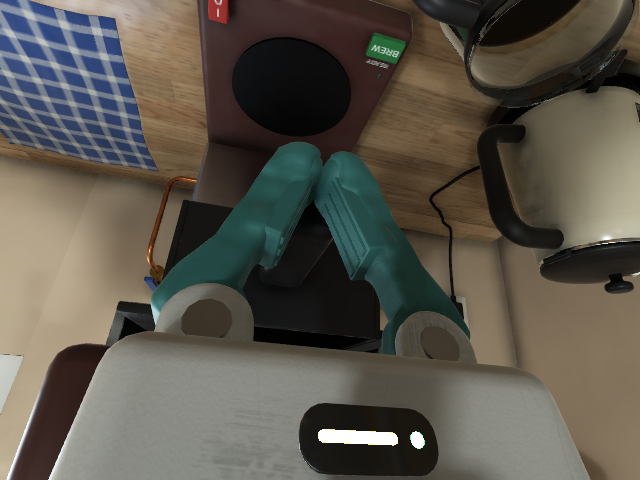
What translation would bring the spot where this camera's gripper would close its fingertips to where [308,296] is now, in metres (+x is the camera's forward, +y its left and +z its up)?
(0.072, 0.006, -0.057)

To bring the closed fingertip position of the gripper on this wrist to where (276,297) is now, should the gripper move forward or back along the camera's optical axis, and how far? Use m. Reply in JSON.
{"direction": "forward", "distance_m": 0.067}

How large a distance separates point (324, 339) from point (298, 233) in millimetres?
199

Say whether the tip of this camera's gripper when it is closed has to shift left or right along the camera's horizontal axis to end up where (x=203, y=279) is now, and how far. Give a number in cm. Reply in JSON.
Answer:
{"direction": "left", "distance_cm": 2.4}

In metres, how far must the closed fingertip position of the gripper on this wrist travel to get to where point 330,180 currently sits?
0.014

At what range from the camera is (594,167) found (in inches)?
13.65

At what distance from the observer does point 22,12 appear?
37.0 centimetres

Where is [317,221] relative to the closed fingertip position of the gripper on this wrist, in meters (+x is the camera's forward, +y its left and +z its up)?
(0.003, 0.000, -0.018)

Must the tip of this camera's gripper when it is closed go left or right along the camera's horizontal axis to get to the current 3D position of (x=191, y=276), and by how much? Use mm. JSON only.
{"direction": "left", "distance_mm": 27}

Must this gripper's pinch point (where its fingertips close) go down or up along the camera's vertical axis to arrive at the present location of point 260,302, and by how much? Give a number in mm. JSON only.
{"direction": "down", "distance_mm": 59}

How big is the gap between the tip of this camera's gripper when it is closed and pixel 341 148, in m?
0.379

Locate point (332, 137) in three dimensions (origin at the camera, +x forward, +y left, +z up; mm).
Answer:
(463, -17, 142)

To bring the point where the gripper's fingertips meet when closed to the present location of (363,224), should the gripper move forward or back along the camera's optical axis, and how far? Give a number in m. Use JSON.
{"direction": "back", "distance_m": 0.025}

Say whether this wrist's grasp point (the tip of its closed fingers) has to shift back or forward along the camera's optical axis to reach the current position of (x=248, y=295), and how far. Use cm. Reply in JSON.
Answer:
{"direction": "forward", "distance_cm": 6.4}

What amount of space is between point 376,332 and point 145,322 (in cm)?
13.4

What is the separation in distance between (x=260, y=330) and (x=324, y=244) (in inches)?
7.48

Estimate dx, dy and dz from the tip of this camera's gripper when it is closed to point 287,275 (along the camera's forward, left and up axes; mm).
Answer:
(47, 16, -42)

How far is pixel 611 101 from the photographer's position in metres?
0.363

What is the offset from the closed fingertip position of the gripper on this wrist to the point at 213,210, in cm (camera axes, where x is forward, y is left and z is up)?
(7.8, 6.2, -0.7)

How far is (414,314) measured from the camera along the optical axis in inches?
3.09
